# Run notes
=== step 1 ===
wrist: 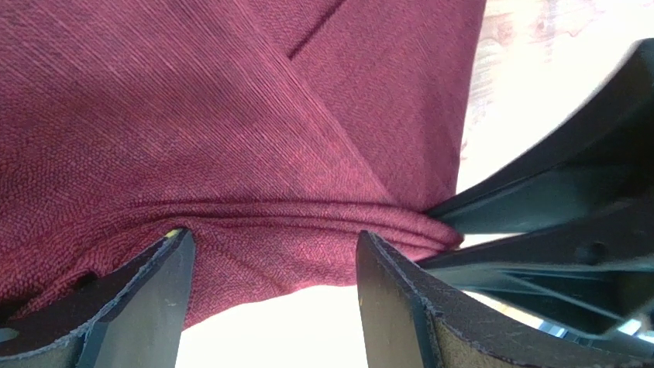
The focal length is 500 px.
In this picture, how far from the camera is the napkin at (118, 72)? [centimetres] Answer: 12.9
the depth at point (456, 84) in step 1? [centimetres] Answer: 25.5
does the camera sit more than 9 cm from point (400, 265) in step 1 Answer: Yep
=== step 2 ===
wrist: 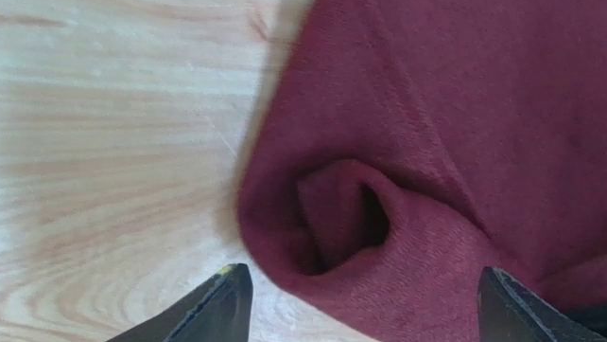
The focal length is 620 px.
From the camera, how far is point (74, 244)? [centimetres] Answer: 19.1
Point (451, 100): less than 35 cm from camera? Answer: Yep
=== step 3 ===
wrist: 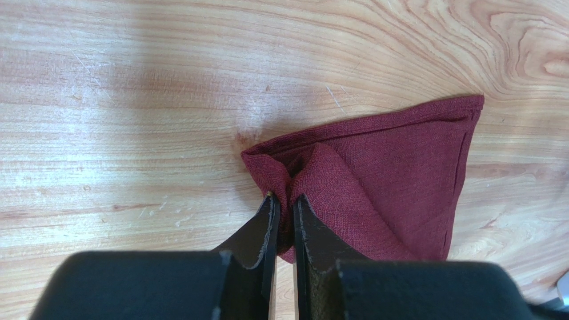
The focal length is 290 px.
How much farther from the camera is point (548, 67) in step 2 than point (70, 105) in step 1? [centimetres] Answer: 13.0
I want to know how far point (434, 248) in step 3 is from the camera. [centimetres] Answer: 26.5
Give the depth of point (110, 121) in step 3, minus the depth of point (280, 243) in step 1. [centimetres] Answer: -5.8
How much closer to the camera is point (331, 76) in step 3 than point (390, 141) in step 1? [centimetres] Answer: 7.0
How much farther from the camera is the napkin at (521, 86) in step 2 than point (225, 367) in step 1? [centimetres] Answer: 6.2
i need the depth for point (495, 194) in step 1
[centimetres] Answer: 22.2
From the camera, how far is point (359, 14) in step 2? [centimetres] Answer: 20.9
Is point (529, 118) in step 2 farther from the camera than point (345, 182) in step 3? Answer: Yep
